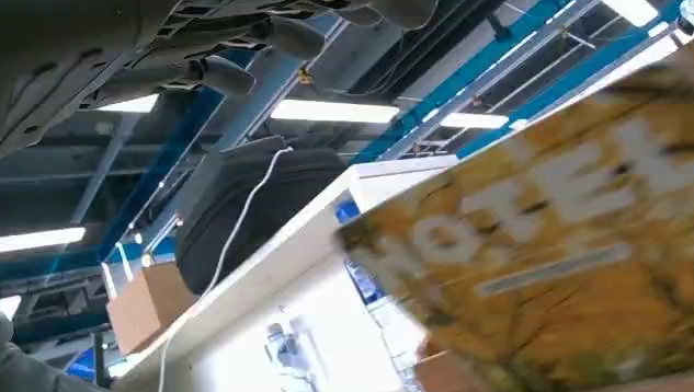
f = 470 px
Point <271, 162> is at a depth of 62.4cm.
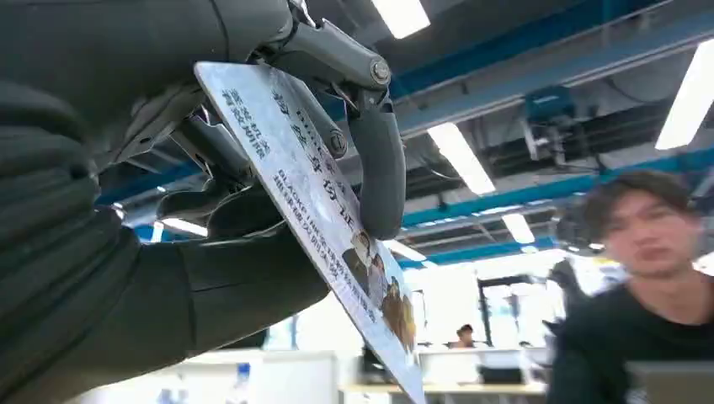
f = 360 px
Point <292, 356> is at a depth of 57.4cm.
